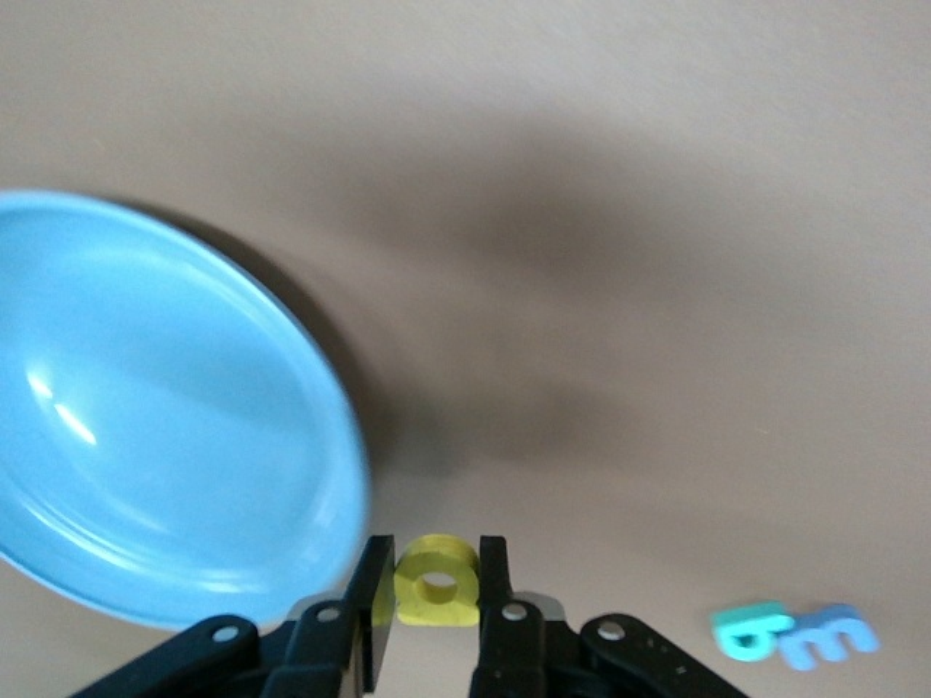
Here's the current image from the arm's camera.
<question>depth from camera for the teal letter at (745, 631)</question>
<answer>9.7 inches</answer>
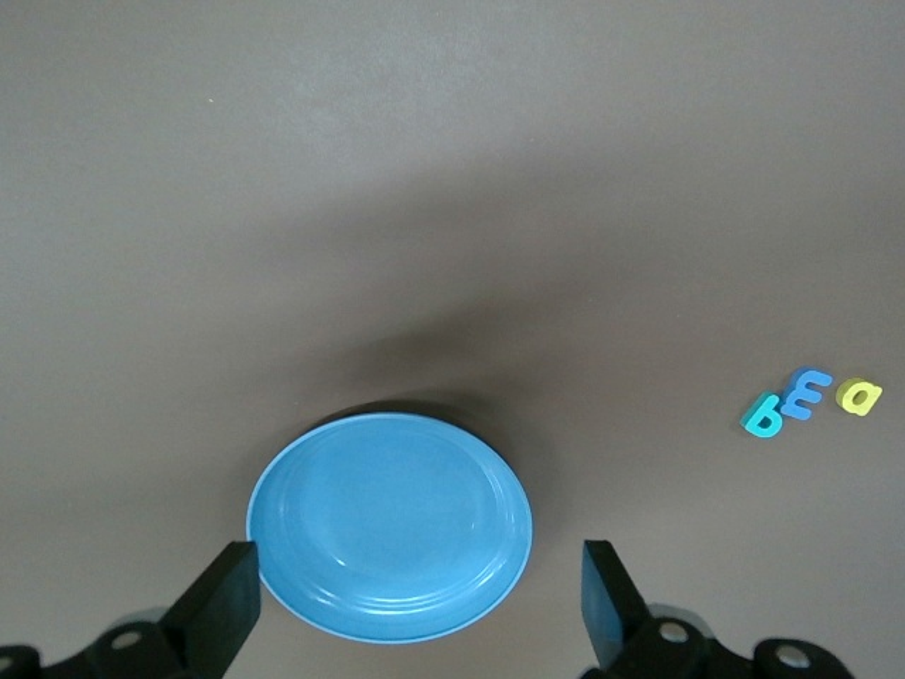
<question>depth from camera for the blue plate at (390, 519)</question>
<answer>15.7 inches</answer>
